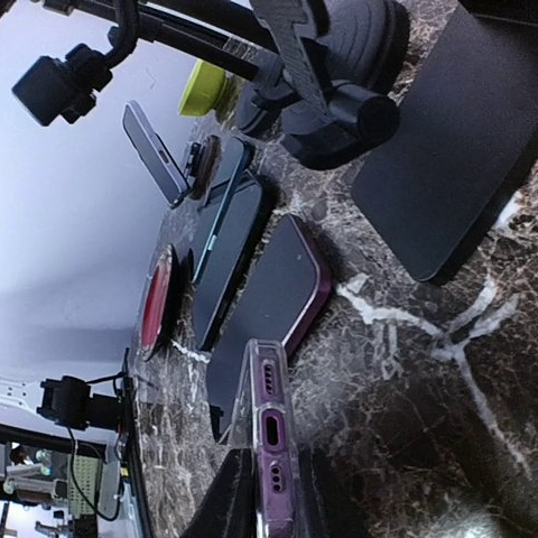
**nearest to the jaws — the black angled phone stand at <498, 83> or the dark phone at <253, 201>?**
black angled phone stand

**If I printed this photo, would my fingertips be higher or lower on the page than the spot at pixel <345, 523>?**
higher

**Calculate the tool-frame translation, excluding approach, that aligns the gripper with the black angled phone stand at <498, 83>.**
right by 0.075 m, then up by 0.099 m

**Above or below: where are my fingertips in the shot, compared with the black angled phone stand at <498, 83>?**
below

